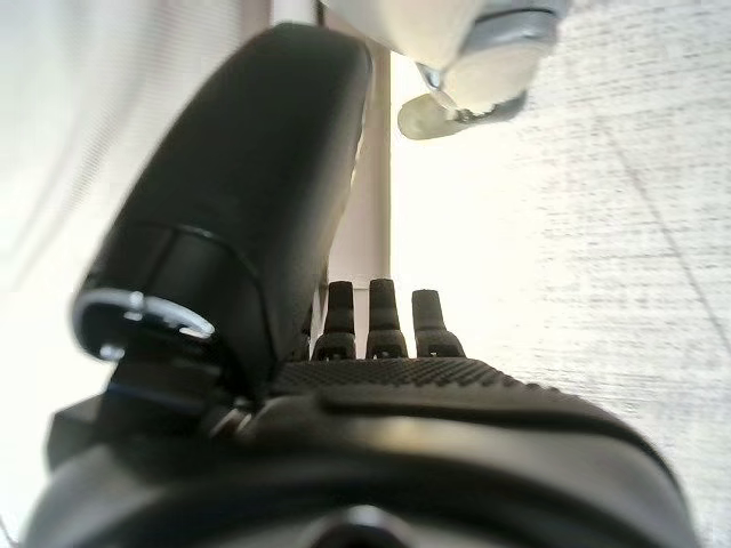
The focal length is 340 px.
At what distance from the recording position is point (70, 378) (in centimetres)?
44.0

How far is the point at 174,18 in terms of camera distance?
0.328 metres

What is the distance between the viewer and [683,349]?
514 mm

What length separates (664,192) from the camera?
1.581 feet

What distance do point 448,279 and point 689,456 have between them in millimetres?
470

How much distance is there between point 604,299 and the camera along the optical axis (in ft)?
1.760

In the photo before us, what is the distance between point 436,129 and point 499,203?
0.517 feet

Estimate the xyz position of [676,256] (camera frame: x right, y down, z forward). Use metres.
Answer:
(0.490, -0.022, 0.493)

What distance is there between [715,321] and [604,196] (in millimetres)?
243

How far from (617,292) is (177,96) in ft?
2.139

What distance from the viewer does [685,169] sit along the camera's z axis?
1.533 ft

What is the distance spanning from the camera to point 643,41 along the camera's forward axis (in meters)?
0.451

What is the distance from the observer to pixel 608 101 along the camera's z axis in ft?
1.575

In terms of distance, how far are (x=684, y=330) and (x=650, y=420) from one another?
0.159 m

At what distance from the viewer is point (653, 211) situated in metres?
0.491

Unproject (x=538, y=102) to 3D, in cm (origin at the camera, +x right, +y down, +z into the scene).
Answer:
(29.7, -25.0, 50.9)

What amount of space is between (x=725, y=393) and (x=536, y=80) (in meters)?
0.551

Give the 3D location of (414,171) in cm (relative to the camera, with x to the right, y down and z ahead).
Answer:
(13.1, -17.1, 59.0)
